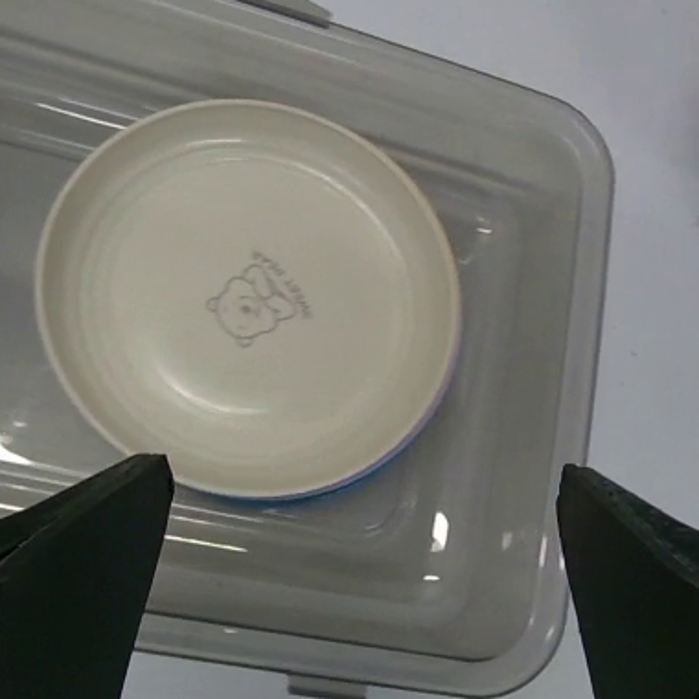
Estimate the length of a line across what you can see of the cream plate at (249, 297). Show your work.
Actual span ~ 19.9 cm
Edges: (58, 202), (443, 395)
Span in the image = sqrt((443 - 58)**2 + (395 - 202)**2) = 431 px
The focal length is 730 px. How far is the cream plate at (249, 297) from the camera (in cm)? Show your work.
Depth = focal length * actual span / span in the image = 730 * 19.9 / 431 = 33.7 cm
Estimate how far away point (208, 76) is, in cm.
43.1
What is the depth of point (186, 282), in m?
0.357
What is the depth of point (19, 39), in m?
0.410
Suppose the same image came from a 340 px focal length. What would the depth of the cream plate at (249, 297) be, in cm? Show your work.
Depth = focal length * actual span / span in the image = 340 * 19.9 / 431 = 15.7 cm
